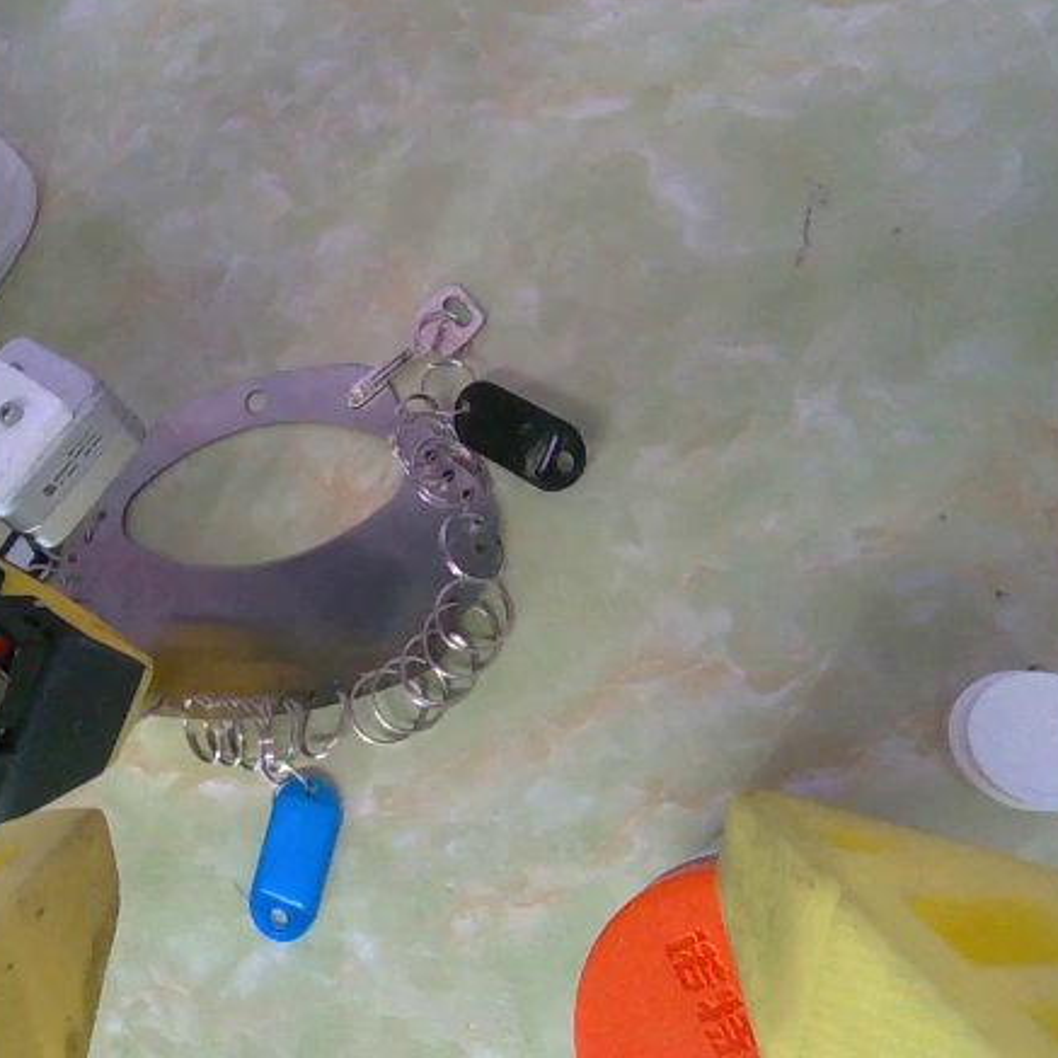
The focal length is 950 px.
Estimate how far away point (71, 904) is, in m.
0.084
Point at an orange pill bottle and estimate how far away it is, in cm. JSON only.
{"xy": [683, 989], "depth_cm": 14.2}
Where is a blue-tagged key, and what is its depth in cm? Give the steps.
Location: (299, 853)
Edge pixels: (274, 940), (317, 774)
Size in pixels = √((317 - 274)² + (940 - 774)²) = 171 px
Real size ≈ 5.0 cm
Distance = focal length × real size / size in pixels = 950 × 5.0 / 171 = 27.8 cm
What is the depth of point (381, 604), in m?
0.300
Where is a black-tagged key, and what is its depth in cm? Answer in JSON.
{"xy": [519, 437], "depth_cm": 28.9}
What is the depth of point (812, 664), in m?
0.244
